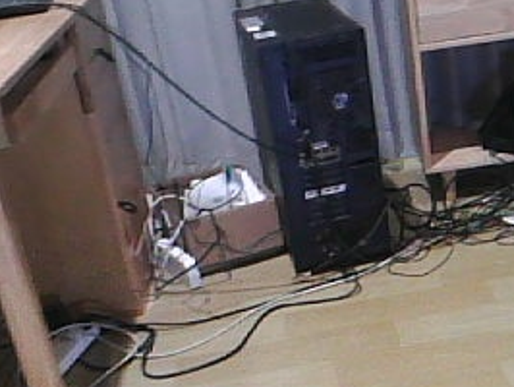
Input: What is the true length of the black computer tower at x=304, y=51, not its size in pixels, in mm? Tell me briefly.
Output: The length of the black computer tower at x=304, y=51 is about 726 millimetres.
